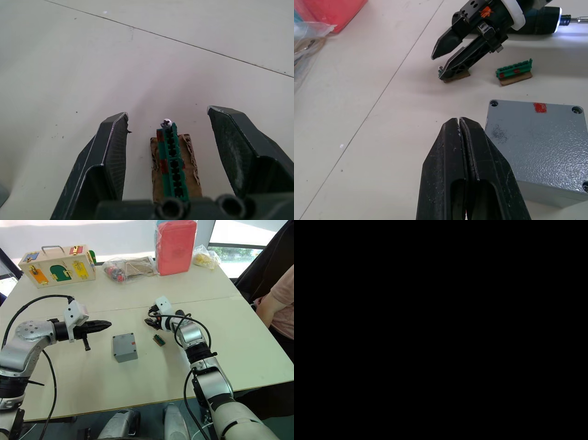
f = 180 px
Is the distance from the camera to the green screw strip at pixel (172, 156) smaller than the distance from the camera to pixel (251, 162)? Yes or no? no
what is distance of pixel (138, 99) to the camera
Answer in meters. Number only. 0.147
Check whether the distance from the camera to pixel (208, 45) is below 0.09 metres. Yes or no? no
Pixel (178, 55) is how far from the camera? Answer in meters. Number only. 0.172
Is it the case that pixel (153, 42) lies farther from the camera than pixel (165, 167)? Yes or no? yes
